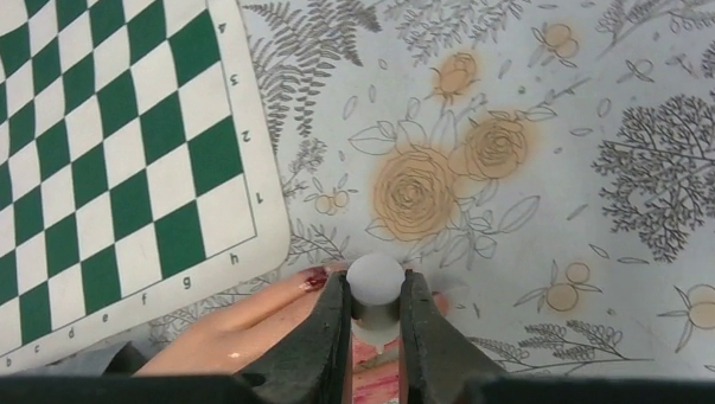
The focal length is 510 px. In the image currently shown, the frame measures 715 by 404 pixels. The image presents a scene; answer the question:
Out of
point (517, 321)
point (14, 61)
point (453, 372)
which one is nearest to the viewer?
point (453, 372)

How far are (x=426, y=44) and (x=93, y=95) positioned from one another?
0.251 m

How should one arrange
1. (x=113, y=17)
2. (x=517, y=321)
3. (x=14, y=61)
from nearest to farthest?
(x=517, y=321)
(x=113, y=17)
(x=14, y=61)

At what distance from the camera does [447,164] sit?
22.5 centimetres

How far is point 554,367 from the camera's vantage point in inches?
7.43

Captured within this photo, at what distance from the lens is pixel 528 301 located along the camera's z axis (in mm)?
198

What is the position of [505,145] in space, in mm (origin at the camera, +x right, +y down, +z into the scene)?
(62, -24, 214)

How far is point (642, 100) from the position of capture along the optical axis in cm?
18.9

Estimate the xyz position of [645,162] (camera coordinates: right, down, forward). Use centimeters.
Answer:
(10.7, -1.5, 18.5)

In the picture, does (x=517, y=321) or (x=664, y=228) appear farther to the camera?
(x=517, y=321)

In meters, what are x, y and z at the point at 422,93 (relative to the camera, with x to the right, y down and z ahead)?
(0.030, -0.050, 0.238)

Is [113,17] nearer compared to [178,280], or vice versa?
[178,280]

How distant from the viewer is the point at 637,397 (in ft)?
0.103

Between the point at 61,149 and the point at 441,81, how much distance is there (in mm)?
292

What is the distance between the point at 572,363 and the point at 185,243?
21.5cm

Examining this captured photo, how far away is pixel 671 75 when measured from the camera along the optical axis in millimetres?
186

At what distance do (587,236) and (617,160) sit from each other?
0.031 m

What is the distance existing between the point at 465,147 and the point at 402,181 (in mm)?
33

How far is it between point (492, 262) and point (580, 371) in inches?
2.07

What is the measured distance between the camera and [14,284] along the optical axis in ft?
1.254

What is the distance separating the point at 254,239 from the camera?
273 mm

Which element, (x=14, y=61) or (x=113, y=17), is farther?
(x=14, y=61)

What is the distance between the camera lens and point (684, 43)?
0.608 ft
